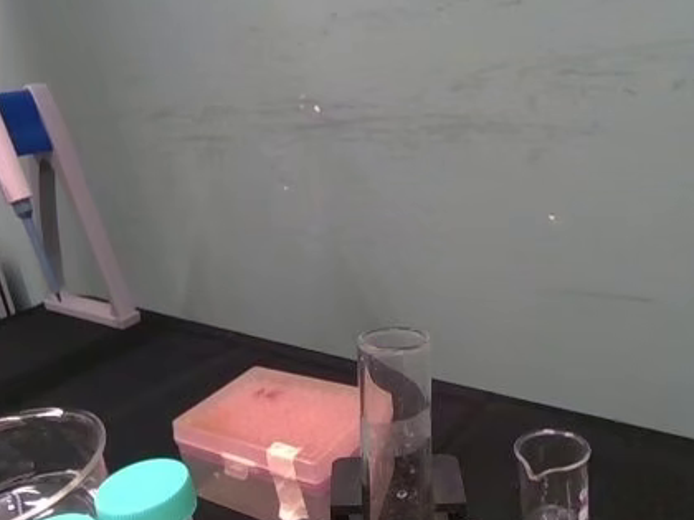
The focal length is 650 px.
Input: Which of the tube at [395, 420] and the surface at [508, 243] is at the front, depth-wise?
Output: the tube at [395, 420]
Input: Which of the surface at [38, 124] and the surface at [351, 326] is at the front, depth-wise?
Output: the surface at [38, 124]
Input: Which of the surface at [504, 342] and the surface at [671, 517] is at the front, depth-wise?
Output: the surface at [671, 517]
Input: Which of the surface at [217, 349] and the surface at [123, 99] is at the front, depth-wise?
Output: the surface at [217, 349]
Input: What's the as-the-crow-flies distance from the tube at [395, 420] to the surface at [217, 349]? Measure in centimeters. Don't use digits.
Output: fifty-two centimetres
